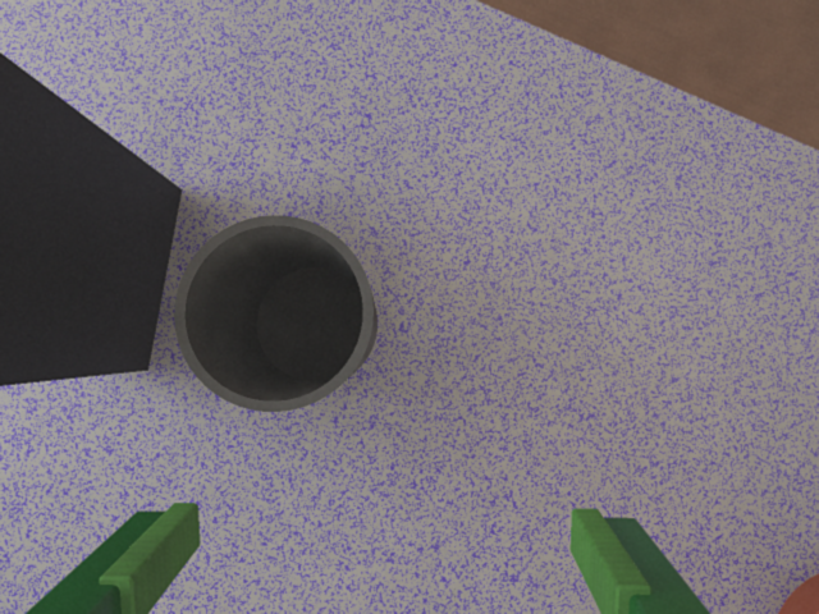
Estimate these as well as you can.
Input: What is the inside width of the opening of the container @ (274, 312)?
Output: 5.9 cm.
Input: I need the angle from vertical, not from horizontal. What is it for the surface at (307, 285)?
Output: 90°.
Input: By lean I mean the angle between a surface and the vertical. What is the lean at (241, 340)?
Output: 0°.
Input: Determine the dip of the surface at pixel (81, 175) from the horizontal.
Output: 90°.
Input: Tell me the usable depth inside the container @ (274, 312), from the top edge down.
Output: 9.1 cm.
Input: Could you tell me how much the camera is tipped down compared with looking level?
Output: 85°.
